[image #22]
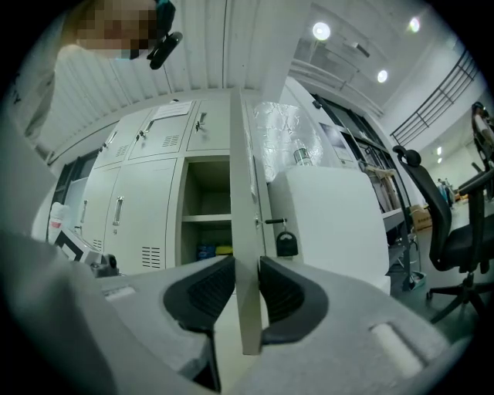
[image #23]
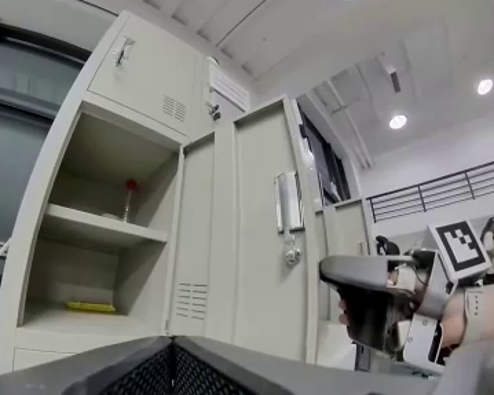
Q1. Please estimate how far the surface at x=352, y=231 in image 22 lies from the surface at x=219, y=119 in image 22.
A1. Somewhere around 0.716 metres.

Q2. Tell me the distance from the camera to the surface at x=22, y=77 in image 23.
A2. The camera is 0.755 metres from the surface at x=22, y=77 in image 23.

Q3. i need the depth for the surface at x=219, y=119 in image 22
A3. I'd say 0.488 metres.

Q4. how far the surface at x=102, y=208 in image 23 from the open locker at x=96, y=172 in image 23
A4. Roughly 0.133 metres.

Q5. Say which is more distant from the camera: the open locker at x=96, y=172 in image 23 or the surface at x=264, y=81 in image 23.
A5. Probably the surface at x=264, y=81 in image 23.

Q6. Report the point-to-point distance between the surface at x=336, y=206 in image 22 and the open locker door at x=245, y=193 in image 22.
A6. Best guess: 0.364 metres.

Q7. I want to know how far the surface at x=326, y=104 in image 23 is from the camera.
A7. The surface at x=326, y=104 in image 23 sits about 4.837 metres away.

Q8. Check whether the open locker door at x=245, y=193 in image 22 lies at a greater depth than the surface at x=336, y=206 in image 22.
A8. No

